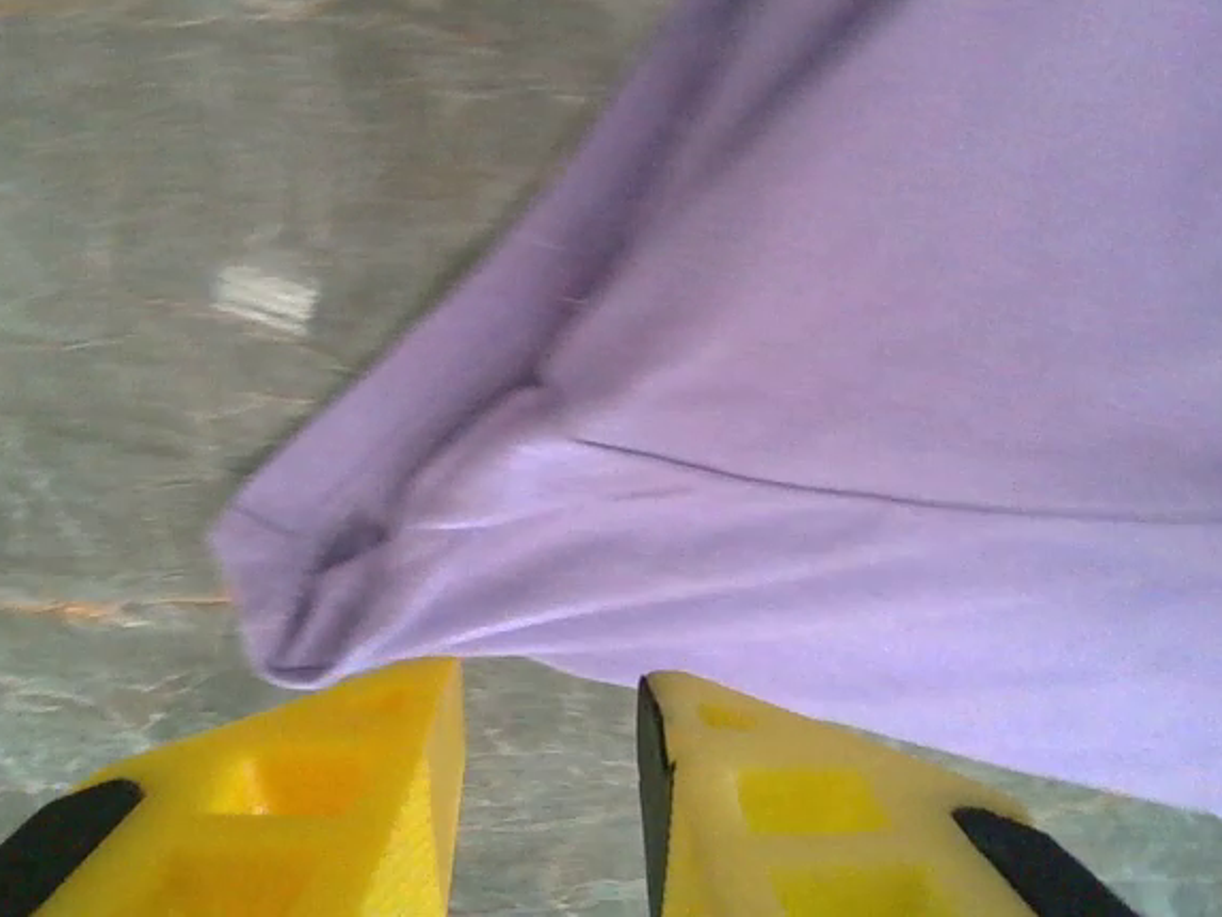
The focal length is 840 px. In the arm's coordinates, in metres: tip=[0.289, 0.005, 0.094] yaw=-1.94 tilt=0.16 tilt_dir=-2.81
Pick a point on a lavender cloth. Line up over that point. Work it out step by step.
Lavender cloth: pixel (828, 406)
Going straight down, the gripper lands at: (508, 359)
Offset right in the image ≈ 0.066 m
Offset up in the image ≈ -0.014 m
Image right, in the arm's axes = (cos(yaw), sin(yaw)) = (cos(-1.94), sin(-1.94)) = (-0.361, -0.933)
Image up, in the arm's axes = (-sin(yaw), cos(yaw)) = (0.933, -0.361)
Move = offset right × image right + offset up × image up = 0.066 × (-0.361, -0.933) + (-0.014) × (0.933, -0.361) = (-0.037, -0.057) m
Goal = tip + move = (0.289, 0.005) + (-0.037, -0.057) = (0.252, -0.052) m
Length of the move = √((-0.037)² + (-0.057)²) = 0.068 m
Lined up to begin with (within 0.02 m)? 0.068 ≥ 0.02, so no
